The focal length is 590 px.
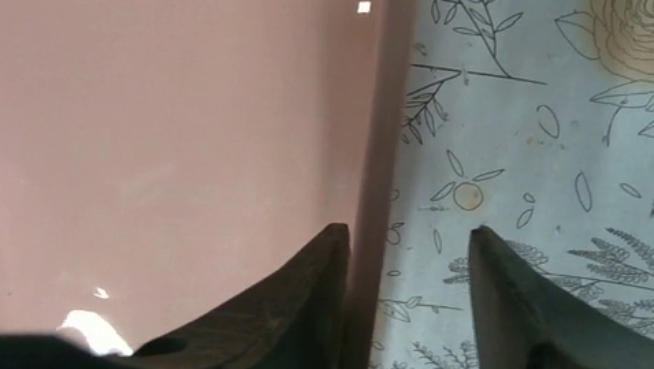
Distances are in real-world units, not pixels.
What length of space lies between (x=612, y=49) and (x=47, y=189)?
189 mm

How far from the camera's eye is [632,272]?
173 mm

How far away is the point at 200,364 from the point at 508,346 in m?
0.046

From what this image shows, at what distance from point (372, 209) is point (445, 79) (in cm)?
4.7

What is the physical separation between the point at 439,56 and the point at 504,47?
0.72 inches

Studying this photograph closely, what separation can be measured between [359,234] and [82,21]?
0.107 metres

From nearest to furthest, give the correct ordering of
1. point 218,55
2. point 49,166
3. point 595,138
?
point 595,138, point 218,55, point 49,166

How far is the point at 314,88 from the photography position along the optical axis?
178 mm

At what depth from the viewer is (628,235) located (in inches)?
6.67

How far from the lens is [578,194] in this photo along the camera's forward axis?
16.9cm

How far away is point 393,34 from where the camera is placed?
0.166 m

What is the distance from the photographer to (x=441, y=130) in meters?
0.173

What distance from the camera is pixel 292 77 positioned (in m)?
0.179

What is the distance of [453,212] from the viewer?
0.181m

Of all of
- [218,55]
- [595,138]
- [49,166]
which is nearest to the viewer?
[595,138]

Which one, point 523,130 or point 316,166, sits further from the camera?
point 316,166

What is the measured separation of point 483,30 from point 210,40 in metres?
0.081

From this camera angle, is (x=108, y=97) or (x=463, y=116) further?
(x=108, y=97)

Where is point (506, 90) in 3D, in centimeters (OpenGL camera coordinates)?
(5.2, 2.7, -16.3)

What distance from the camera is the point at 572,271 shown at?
178 mm

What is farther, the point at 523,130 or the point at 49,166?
the point at 49,166

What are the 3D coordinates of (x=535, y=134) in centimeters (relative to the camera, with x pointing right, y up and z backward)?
(6.1, 1.5, -16.6)

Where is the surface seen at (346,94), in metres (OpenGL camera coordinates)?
(0.006, 0.027, -0.176)
